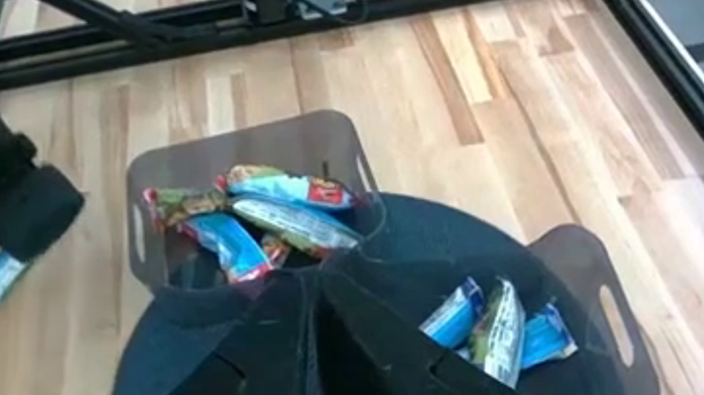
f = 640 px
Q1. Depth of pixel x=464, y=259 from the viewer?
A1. 21.5 in

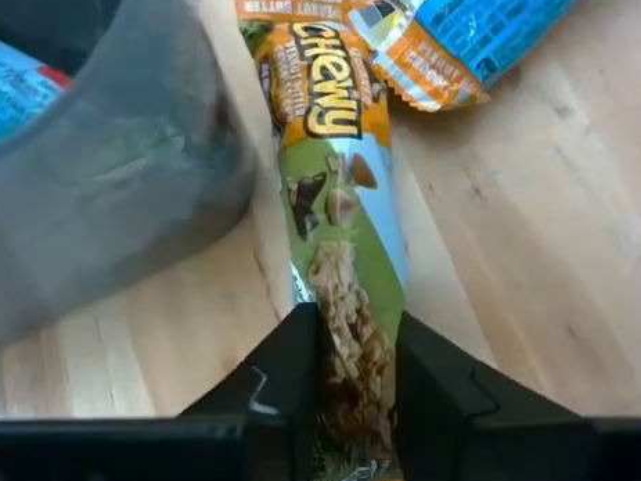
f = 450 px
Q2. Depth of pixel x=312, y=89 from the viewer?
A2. 4.0 in

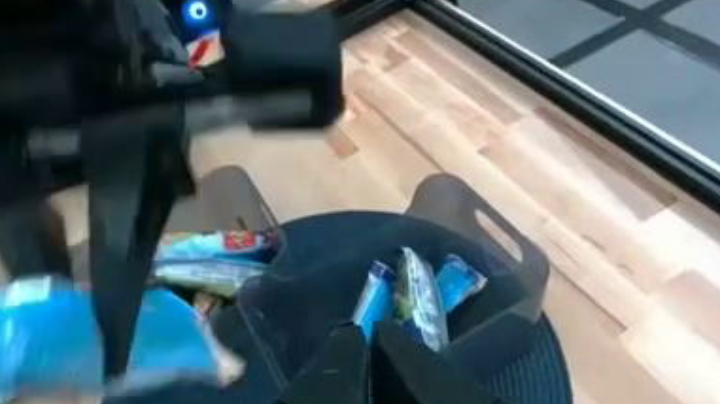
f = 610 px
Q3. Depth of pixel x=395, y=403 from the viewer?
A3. 3.3 in

